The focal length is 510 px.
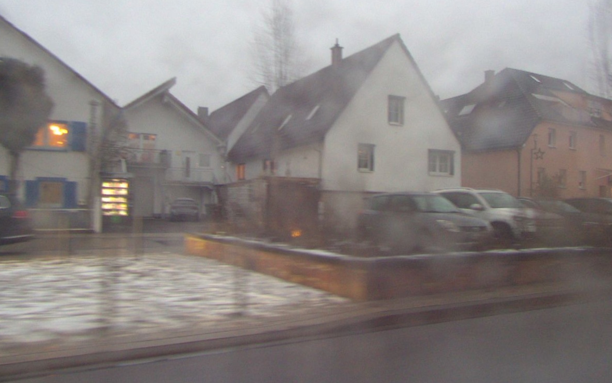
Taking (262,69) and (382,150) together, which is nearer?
(262,69)

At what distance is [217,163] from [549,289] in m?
31.7

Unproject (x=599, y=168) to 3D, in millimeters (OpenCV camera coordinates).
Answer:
(21703, -1628, 39362)

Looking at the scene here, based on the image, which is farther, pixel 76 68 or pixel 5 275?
pixel 76 68

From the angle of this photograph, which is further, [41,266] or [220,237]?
[220,237]

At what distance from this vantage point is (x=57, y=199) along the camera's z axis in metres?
19.7

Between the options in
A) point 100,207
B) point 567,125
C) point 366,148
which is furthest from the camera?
point 567,125

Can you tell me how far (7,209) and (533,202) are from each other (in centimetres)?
1122

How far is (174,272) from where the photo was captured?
27.3 ft

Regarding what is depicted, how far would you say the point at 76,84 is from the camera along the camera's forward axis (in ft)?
65.3

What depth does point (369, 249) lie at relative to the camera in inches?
282

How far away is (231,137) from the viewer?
36667mm

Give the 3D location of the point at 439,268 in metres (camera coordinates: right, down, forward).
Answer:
(1.84, 1.02, 7.23)

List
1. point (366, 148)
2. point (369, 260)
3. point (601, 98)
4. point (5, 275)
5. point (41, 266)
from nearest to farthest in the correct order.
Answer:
point (369, 260) < point (5, 275) < point (41, 266) < point (601, 98) < point (366, 148)

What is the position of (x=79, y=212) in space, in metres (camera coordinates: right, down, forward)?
(-8.49, 0.77, 18.69)

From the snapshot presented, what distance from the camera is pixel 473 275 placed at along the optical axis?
756 cm

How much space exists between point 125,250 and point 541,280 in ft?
27.9

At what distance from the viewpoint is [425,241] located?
795cm

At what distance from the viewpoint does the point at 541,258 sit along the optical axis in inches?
329

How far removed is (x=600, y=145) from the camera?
39.7 meters

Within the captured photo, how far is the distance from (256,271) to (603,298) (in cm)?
519

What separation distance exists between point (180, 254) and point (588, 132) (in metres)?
36.5

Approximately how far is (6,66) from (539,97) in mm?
37383
